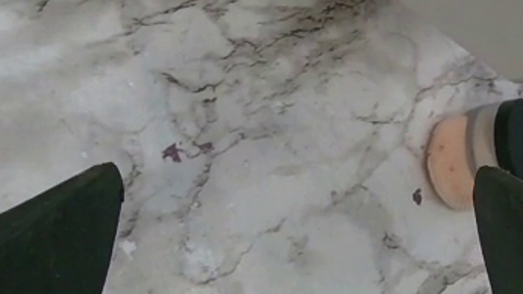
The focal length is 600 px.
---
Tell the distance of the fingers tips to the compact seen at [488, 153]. About 23.0 cm.
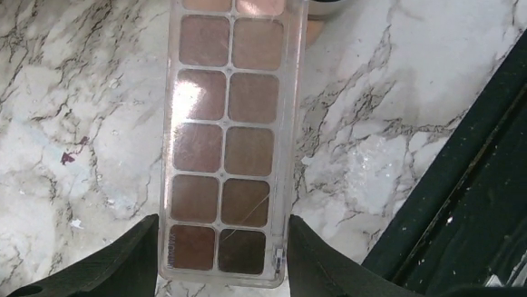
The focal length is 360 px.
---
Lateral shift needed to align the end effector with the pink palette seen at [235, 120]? 0.5 cm right.
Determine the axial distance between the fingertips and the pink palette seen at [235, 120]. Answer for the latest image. About 2.7 cm.
